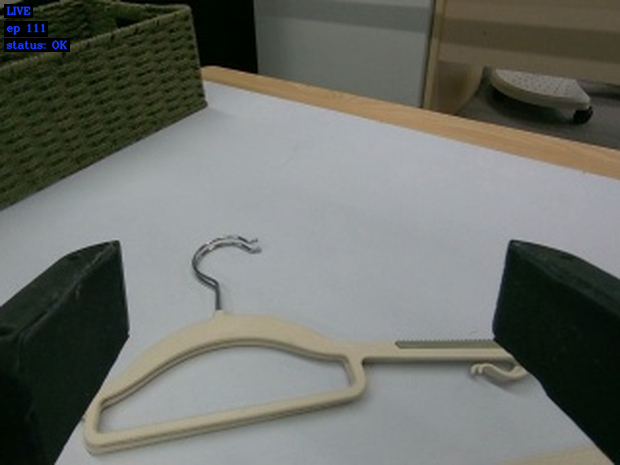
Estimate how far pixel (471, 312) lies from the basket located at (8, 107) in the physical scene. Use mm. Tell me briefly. Roughly 419 millimeters.
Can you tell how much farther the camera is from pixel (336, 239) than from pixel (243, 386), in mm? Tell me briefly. It's 96 millimeters deeper.
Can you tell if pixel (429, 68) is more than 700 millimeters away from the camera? yes
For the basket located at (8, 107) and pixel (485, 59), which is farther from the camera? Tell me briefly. Looks like pixel (485, 59).
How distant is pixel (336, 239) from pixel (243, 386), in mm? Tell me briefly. Just about 140 millimeters.
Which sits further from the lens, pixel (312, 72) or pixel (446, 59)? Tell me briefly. Pixel (312, 72) is deeper.
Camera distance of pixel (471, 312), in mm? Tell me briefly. The depth is 274 millimeters.
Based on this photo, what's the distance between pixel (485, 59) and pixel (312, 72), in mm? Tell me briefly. Somewhere around 637 millimeters.
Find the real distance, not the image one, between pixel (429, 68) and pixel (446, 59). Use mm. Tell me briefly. Close to 61 millimeters.
